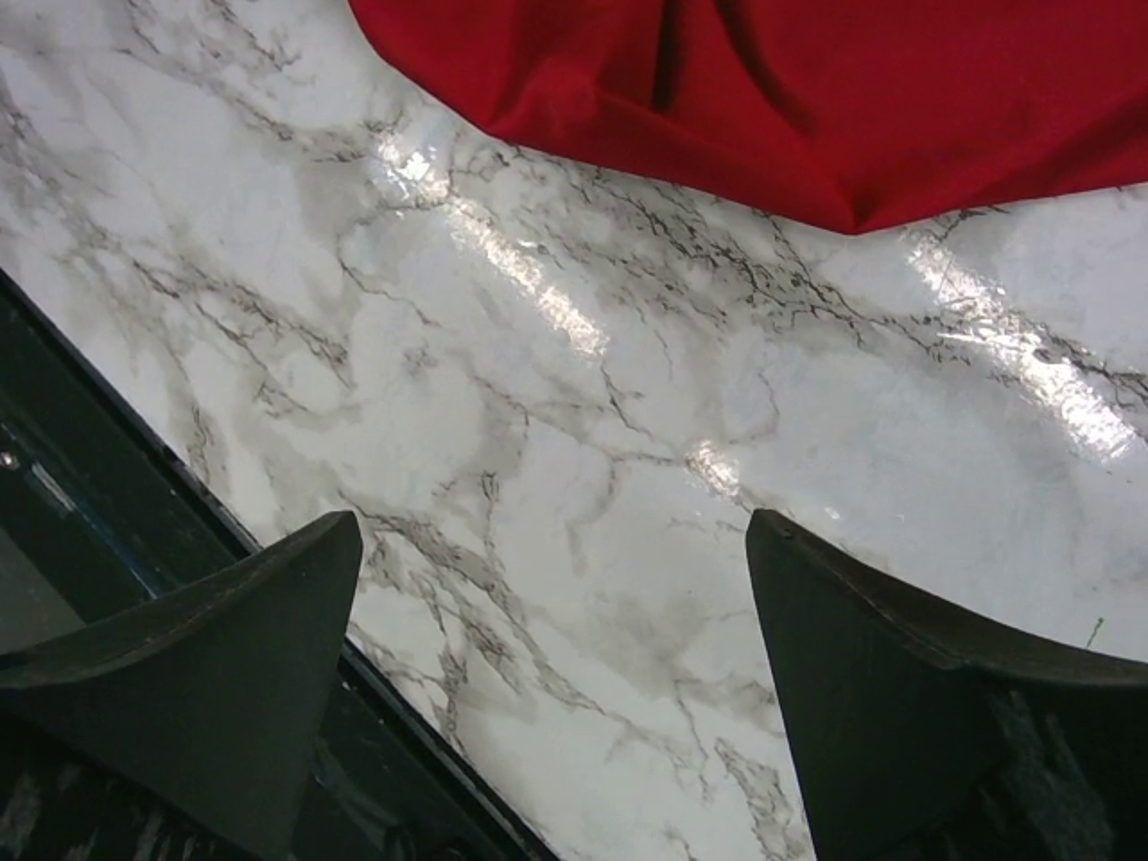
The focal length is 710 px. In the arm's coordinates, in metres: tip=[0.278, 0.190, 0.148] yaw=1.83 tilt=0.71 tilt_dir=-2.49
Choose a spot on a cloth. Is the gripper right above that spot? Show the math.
Cloth: pixel (808, 92)
Going straight down, the gripper lands at: (671, 412)
Gap right in the image ≈ 0.044 m
Gap up in the image ≈ 0.108 m
Image right, in the arm's axes = (cos(yaw), sin(yaw)) = (cos(1.83), sin(1.83)) = (-0.256, 0.967)
Image up, in the arm's axes = (-sin(yaw), cos(yaw)) = (-0.967, -0.256)
Move = gap right * image right + gap up * image up = 0.044 * (-0.256, 0.967) + 0.108 * (-0.967, -0.256) = (-0.116, 0.015) m
New position = tip + move = (0.278, 0.190) + (-0.116, 0.015) = (0.162, 0.205) m
Distance to move = sqrt((-0.116)^2 + 0.015^2) = 0.117 m
Lined up (within 0.02 m)? 0.117 >= 0.02, so no
